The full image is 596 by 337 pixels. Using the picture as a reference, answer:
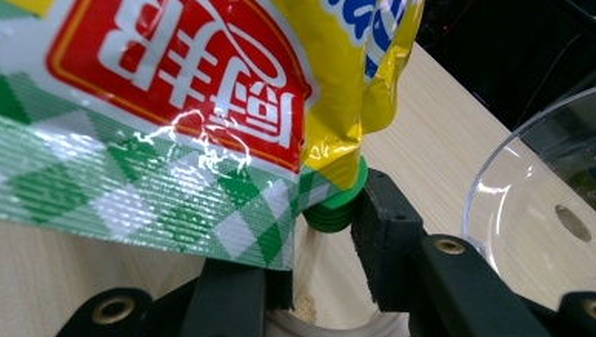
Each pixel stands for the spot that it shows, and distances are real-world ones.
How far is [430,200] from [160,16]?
11.42 inches

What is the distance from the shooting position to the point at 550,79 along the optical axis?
151.7 cm

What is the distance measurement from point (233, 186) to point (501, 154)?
104 millimetres

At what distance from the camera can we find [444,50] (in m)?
1.832

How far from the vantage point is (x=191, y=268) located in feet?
0.589

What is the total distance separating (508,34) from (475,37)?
0.550 feet

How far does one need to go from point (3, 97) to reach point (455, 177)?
36.7cm

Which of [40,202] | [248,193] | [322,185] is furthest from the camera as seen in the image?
[322,185]

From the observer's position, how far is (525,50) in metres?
1.564

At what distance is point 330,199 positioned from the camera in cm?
9.3

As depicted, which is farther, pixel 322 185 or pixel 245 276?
pixel 322 185

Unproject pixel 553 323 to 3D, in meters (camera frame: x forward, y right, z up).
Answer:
(0.062, 0.048, -0.029)

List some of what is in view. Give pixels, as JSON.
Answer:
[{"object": "clear round bowl", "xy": [553, 211]}]

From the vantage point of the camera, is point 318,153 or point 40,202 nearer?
point 40,202

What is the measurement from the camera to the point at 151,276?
16.8 centimetres

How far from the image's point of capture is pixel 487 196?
0.401 feet

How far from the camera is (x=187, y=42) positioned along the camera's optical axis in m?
0.065

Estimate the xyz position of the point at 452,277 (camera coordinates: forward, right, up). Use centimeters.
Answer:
(6.4, 2.9, -2.1)
